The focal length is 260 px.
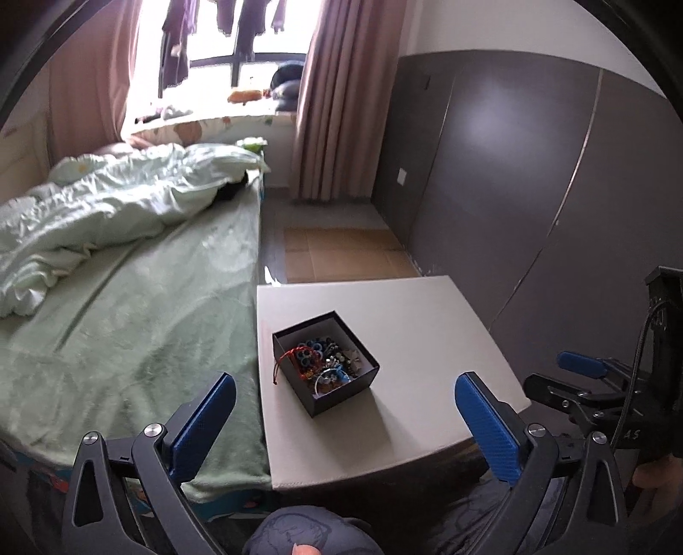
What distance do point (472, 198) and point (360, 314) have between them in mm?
780

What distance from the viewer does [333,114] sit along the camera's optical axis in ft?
4.376

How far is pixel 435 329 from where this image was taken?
475 mm

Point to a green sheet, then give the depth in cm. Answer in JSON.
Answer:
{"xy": [128, 308], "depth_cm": 38.9}

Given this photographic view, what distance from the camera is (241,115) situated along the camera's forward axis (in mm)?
1313

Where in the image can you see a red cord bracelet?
(304,365)

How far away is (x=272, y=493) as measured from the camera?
330mm

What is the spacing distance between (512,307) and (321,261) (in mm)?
914

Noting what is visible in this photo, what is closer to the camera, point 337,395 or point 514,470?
point 514,470

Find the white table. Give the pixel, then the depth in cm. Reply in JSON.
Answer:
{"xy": [410, 316], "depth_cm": 49.4}

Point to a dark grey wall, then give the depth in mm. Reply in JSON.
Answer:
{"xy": [534, 171], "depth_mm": 598}

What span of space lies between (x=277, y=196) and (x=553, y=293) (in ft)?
5.802

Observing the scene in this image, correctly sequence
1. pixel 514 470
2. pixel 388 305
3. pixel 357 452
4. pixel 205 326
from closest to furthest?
pixel 514 470
pixel 357 452
pixel 205 326
pixel 388 305

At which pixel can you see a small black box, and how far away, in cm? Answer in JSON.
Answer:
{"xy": [342, 391], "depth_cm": 31.7}

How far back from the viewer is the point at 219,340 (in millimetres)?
388

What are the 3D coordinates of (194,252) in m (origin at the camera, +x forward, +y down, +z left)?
(0.542, -0.104, 0.352)

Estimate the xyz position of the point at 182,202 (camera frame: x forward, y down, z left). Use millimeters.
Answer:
(624, -274, 466)

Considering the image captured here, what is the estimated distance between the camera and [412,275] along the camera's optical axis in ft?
4.381

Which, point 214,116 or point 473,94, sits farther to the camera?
point 214,116

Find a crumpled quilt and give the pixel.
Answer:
(107, 205)

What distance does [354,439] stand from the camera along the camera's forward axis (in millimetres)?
308

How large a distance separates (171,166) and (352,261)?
101.2 centimetres

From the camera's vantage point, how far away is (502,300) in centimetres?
81.3
